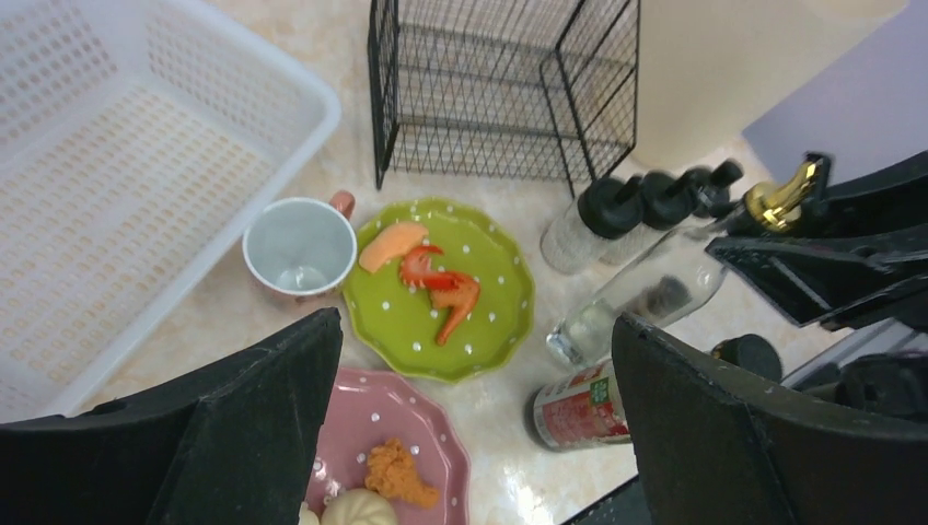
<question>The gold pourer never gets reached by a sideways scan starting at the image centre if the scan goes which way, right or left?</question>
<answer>Left</answer>
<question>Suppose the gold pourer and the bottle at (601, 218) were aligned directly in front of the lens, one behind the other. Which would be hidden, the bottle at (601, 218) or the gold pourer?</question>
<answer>The bottle</answer>
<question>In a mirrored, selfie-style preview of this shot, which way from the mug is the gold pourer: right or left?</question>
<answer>Left</answer>
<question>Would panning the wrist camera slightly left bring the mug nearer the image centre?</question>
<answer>Yes</answer>
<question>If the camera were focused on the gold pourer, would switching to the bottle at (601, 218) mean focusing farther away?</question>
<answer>Yes</answer>
